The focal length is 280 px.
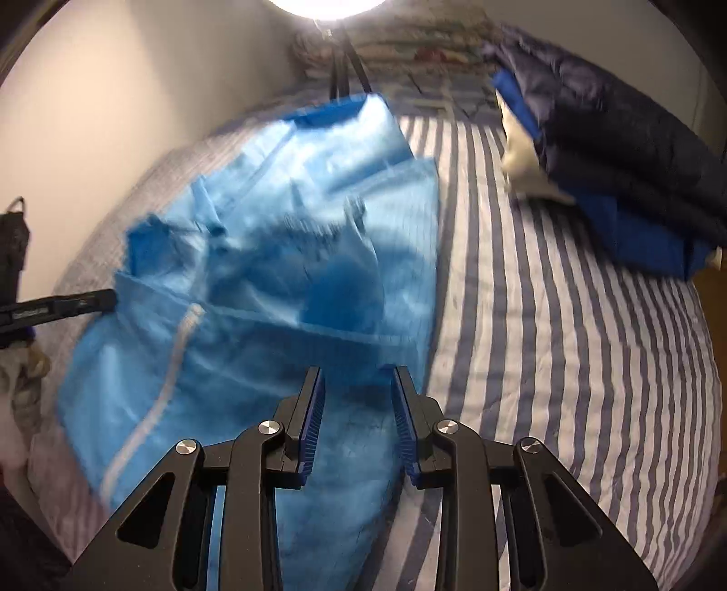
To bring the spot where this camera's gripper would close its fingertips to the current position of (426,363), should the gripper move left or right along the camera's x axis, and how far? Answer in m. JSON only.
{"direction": "right", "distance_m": 0.040}

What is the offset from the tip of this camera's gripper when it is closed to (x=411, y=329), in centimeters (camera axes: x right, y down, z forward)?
(3.0, -2.2, 2.8)

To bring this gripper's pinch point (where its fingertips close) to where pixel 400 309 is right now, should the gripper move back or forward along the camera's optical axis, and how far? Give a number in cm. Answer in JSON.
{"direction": "forward", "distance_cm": 3.6}

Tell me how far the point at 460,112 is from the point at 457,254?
1.251ft

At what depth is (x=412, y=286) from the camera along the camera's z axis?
0.570 feet

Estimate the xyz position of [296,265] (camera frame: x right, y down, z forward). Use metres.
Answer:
(-0.038, -0.024, 0.179)

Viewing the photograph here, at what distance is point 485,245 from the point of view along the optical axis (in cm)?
20.7

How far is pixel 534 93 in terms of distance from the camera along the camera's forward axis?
0.472ft

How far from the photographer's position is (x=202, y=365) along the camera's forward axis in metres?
0.169

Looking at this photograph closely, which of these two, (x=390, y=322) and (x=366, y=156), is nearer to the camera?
(x=390, y=322)

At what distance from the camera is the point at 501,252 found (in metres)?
0.201

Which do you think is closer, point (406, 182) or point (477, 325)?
point (477, 325)

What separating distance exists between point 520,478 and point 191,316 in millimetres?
215

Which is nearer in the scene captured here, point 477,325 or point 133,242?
point 477,325

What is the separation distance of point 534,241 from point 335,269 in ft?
0.570

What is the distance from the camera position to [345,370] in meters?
0.146

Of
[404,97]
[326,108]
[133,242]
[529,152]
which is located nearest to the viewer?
[529,152]

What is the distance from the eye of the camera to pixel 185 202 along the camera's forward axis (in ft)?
1.008

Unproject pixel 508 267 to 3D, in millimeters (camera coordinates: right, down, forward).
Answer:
(115, -27, 192)

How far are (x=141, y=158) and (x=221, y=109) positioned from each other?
315 millimetres

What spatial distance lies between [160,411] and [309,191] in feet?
0.732

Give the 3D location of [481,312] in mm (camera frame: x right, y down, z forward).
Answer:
(83, 6, 175)

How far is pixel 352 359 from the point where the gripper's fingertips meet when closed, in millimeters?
16

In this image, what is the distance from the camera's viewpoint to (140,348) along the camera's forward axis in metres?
0.188

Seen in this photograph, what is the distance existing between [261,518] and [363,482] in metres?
0.094

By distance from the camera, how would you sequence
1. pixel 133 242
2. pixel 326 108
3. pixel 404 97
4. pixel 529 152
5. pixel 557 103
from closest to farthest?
pixel 557 103 < pixel 529 152 < pixel 133 242 < pixel 326 108 < pixel 404 97

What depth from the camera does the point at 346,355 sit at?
0.472ft
